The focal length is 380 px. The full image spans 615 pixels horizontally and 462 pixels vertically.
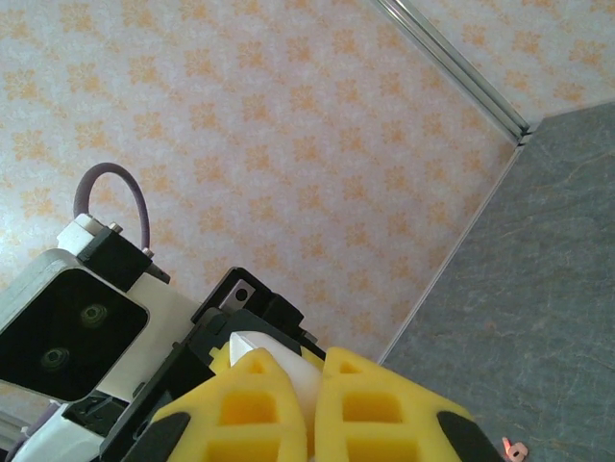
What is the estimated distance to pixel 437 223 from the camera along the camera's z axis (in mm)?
813

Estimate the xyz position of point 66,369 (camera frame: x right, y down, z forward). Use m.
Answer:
(-0.086, 0.049, 0.130)

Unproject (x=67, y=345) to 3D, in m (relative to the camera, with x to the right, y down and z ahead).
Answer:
(-0.084, 0.041, 0.129)

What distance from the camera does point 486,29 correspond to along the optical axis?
0.67 meters

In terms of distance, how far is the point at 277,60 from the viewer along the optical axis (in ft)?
2.30

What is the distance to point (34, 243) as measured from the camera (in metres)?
0.62

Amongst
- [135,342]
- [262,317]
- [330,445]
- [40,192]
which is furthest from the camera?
[40,192]

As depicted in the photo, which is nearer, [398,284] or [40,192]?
[40,192]

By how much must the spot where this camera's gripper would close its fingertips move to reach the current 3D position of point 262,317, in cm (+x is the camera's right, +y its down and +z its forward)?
(-2.4, 0.9, 9.1)

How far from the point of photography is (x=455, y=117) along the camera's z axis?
2.633 feet

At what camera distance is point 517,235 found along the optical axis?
616 millimetres

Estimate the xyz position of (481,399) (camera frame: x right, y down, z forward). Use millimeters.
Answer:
(223, 224, 487)

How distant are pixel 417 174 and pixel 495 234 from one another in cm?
20.6

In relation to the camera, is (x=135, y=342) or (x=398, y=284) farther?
(x=398, y=284)

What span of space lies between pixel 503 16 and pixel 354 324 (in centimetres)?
62.5

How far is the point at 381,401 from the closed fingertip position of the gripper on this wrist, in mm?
26

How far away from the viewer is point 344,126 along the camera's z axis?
744 mm

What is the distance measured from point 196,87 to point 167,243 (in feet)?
0.93

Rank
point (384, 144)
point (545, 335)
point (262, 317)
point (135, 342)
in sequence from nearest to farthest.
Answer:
point (135, 342) → point (262, 317) → point (545, 335) → point (384, 144)

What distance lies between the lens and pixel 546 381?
17.04 inches

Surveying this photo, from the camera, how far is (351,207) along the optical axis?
0.76 metres

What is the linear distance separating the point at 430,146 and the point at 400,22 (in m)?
0.25

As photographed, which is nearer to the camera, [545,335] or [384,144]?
[545,335]

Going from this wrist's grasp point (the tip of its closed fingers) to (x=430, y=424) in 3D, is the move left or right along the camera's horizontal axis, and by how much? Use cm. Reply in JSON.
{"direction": "right", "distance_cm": 1.9}

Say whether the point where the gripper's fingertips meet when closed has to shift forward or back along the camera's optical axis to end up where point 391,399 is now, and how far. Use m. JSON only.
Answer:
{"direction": "back", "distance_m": 0.024}

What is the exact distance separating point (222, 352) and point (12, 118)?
0.68m
